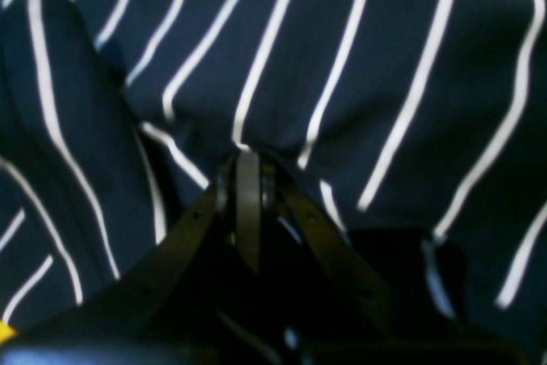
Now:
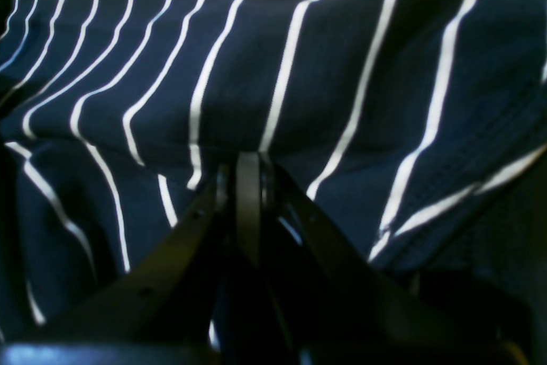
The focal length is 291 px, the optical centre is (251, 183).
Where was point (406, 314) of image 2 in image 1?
on the gripper
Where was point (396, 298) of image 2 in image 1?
on the gripper
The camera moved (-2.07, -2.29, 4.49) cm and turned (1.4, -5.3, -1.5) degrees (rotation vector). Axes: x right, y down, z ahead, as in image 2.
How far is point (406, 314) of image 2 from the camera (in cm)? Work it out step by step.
Match in image 1: it moves with the camera, so can't triangulate
Depth by eye ≈ 4.8 cm
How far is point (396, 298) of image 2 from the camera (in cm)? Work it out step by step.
Match in image 1: it moves with the camera, so can't triangulate
Depth by eye ≈ 5.2 cm
